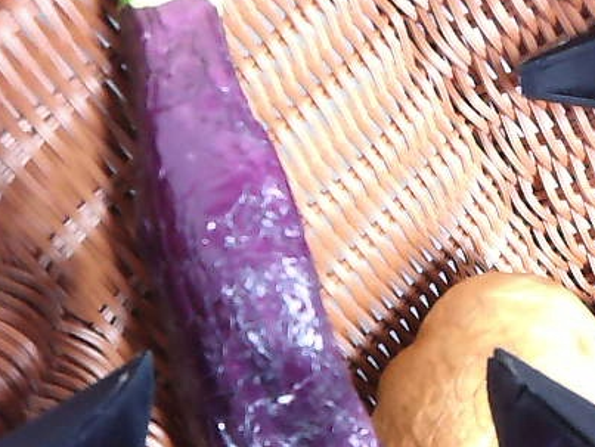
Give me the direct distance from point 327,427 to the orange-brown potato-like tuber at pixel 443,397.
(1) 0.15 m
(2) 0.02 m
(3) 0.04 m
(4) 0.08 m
3
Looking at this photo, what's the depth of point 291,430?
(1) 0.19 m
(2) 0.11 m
2
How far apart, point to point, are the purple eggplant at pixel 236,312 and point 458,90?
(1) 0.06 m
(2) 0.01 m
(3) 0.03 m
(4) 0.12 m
4
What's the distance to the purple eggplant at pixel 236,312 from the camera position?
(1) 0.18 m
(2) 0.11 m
2
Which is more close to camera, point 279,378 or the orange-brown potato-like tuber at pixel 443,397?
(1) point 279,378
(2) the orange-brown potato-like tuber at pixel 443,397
1
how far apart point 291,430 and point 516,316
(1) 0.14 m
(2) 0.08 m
2
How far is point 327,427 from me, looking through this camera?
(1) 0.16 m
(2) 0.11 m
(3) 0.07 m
2
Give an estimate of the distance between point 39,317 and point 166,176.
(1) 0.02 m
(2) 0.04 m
2
